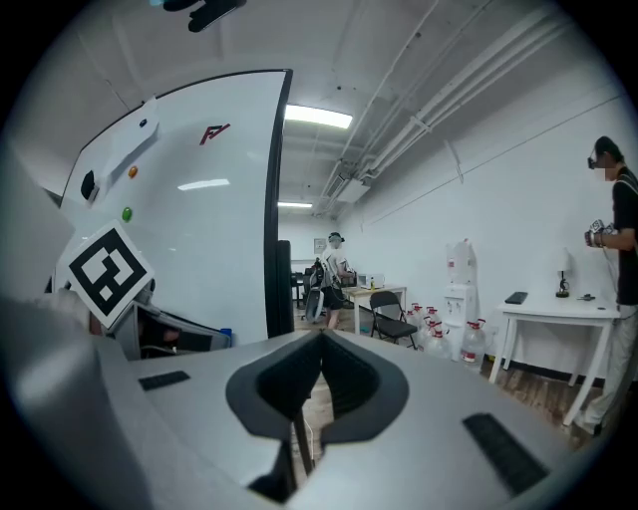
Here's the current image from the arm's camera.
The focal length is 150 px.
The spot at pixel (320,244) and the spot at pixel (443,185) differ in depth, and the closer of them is the spot at pixel (443,185).
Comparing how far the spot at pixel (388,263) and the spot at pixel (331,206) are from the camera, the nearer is the spot at pixel (388,263).
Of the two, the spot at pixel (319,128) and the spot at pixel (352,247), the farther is the spot at pixel (352,247).
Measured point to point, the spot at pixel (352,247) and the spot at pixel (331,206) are 1.47 m apart.
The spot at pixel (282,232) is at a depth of 5.24 m.
